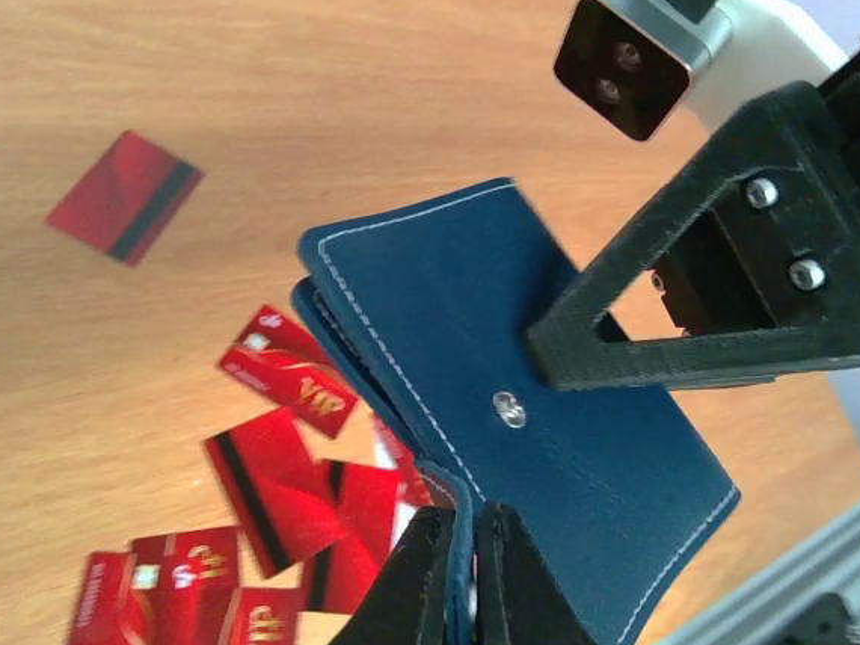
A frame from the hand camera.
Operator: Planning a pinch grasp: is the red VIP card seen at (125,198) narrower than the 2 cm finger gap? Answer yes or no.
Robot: No
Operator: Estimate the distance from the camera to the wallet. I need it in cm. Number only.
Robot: 13
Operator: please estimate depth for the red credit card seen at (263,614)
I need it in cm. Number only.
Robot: 31
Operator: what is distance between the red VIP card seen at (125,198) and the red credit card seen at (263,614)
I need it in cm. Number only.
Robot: 26
